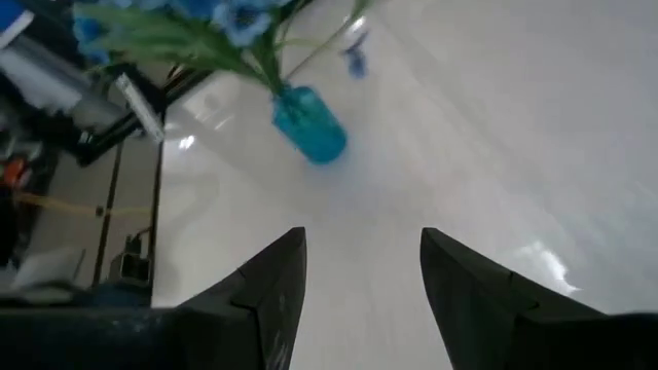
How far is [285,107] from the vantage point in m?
0.380

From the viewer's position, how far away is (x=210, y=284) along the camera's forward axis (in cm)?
44.1

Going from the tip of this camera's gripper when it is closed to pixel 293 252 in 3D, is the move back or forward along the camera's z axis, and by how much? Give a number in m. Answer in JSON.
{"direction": "back", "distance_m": 0.026}

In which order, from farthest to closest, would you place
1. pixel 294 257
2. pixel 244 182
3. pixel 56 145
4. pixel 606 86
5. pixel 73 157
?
pixel 73 157
pixel 56 145
pixel 244 182
pixel 606 86
pixel 294 257

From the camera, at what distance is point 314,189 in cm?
43.3

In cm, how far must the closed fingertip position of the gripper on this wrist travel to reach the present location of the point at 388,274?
23.9

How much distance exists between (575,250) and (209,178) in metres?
0.500

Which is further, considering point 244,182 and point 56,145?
point 56,145

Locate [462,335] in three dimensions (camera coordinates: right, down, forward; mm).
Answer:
(30, 35, 77)

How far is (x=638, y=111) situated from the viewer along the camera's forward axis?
292mm

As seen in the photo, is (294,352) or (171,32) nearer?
(171,32)

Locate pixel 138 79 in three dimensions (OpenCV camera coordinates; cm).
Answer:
(-41.6, -22.8, 70.3)

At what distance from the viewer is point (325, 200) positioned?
0.415m

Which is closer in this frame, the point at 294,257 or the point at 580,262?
the point at 294,257

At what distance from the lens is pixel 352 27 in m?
0.562

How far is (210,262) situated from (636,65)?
527mm

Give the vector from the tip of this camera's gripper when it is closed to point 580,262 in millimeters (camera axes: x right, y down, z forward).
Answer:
(186, 42, 153)

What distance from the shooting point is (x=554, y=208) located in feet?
0.946

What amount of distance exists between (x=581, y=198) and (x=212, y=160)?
0.514 meters

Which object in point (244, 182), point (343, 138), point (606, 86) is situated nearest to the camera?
point (606, 86)

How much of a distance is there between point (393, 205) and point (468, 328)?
0.295m

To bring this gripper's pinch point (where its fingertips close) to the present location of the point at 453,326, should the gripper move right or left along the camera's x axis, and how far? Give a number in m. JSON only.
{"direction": "right", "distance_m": 0.019}

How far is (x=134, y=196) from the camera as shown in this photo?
0.651 m

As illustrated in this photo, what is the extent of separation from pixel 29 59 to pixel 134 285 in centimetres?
286.0

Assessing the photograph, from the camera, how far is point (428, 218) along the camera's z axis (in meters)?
0.341

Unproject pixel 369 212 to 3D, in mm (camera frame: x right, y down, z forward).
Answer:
(41, 29, 377)

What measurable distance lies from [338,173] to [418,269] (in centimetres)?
16.2
